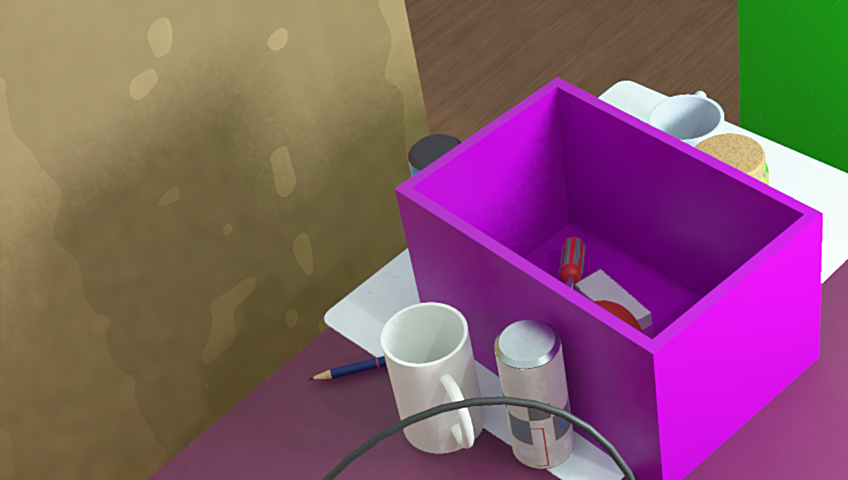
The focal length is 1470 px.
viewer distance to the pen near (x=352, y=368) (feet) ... 4.4
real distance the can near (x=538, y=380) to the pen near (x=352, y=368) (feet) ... 0.8
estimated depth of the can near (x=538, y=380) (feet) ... 3.8
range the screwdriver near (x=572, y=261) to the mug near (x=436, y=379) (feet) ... 0.7
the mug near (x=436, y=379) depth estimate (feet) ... 4.0
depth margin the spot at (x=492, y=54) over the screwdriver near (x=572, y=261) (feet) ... 5.5
